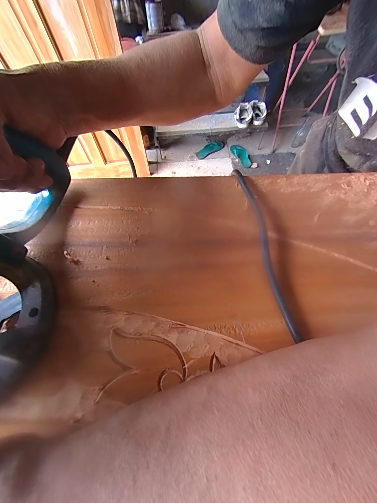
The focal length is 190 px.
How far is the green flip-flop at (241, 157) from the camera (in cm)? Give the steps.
Edges: (232, 145), (250, 167)
Real span ≈ 23.7 cm
Span in pixels = √((250 − 232)² + (167 − 145)²) = 28 px
Distance = focal length × real span ÷ span in pixels = 190 × 23.7 ÷ 28 = 160.8 cm
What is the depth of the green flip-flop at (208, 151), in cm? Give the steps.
Edges: (196, 156), (223, 142)
Real span ≈ 26.1 cm
Span in pixels = √((223 − 196)² + (156 − 142)²) = 30 px
Distance = focal length × real span ÷ span in pixels = 190 × 26.1 ÷ 30 = 165.3 cm
